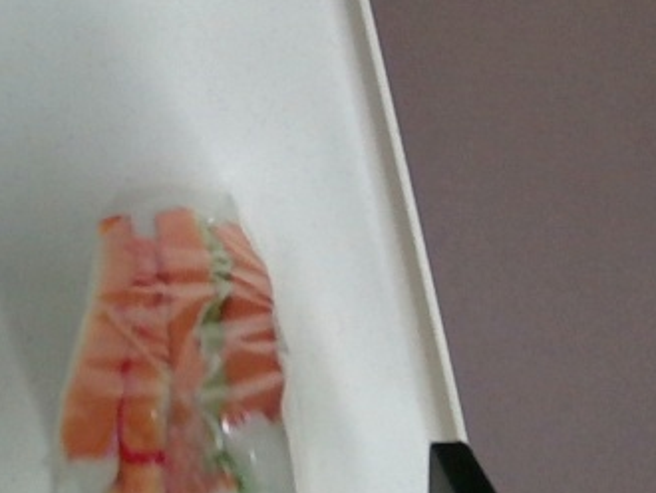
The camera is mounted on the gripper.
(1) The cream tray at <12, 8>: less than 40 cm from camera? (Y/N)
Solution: Y
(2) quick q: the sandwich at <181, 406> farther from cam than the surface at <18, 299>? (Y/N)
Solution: N
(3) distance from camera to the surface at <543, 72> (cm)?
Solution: 27.5 cm
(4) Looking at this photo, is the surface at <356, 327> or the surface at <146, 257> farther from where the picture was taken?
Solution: the surface at <356, 327>
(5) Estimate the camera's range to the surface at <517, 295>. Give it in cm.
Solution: 27.2 cm
